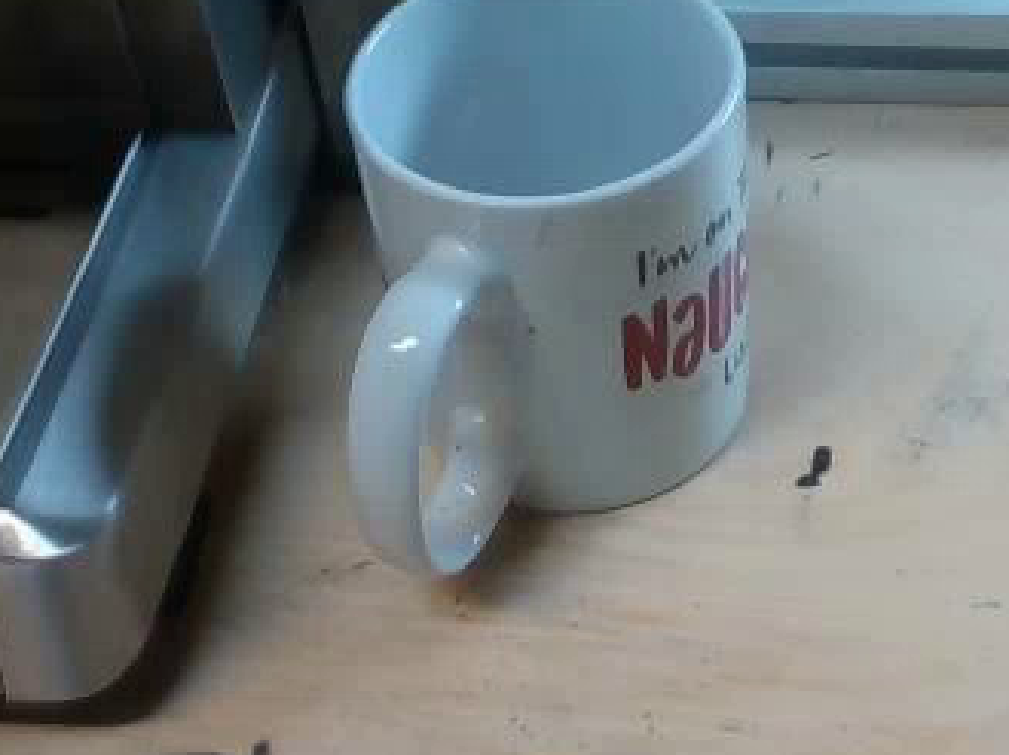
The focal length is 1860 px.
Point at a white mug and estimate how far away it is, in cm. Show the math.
Position in the image: (548, 108)
Edge pixels: (388, 266), (745, 263)
Size in the image = sqrt((745 - 388)^2 + (266 - 263)^2) = 357 px
True size ≈ 7.6 cm
Distance = focal length * true size / size in the image = 1860 * 7.6 / 357 = 39.6 cm
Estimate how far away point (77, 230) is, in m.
0.412
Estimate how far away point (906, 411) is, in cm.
43.6
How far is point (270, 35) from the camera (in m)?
0.457
